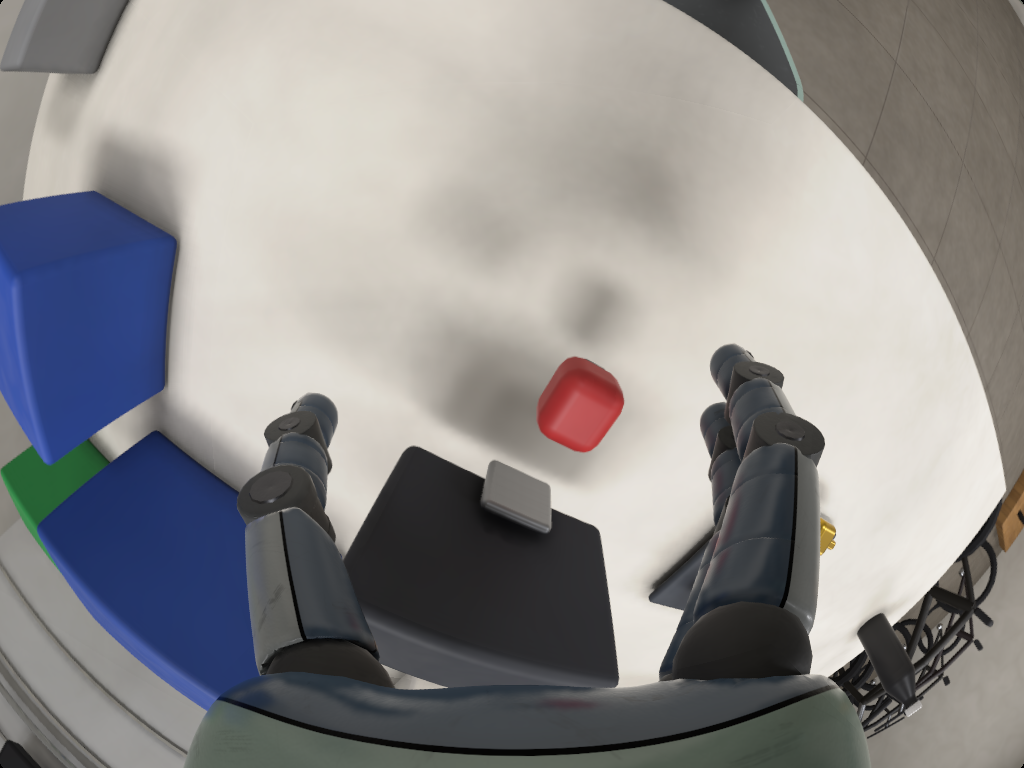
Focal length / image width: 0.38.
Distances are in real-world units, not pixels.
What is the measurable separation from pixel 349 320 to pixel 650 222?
225 mm

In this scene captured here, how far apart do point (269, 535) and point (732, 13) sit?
3.873 ft

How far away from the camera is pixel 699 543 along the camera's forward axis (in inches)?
13.04

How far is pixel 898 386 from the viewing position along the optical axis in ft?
0.818

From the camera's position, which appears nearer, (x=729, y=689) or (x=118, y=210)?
(x=729, y=689)

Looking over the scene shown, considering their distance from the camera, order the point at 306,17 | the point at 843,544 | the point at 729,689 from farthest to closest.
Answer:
1. the point at 843,544
2. the point at 306,17
3. the point at 729,689

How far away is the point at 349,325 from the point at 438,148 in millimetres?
144

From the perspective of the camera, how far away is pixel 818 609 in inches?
15.28

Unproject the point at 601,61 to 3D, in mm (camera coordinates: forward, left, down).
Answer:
(186, -59, -212)

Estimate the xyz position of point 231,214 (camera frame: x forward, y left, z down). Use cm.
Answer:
(23.8, 23.3, -14.1)

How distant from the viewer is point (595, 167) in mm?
217

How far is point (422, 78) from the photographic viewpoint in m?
0.198

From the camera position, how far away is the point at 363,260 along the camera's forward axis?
0.822 ft

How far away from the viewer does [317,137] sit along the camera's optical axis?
21.5cm

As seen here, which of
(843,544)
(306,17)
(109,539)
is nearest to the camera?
(306,17)

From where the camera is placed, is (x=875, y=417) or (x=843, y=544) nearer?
(x=875, y=417)

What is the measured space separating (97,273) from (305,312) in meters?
0.193

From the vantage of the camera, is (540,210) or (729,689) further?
(540,210)

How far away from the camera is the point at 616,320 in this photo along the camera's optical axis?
0.837 feet

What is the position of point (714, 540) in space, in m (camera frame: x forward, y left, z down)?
(0.076, -0.047, 0.037)

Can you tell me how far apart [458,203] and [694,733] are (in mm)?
264

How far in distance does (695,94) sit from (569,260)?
0.505 feet

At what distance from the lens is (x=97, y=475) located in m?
0.232
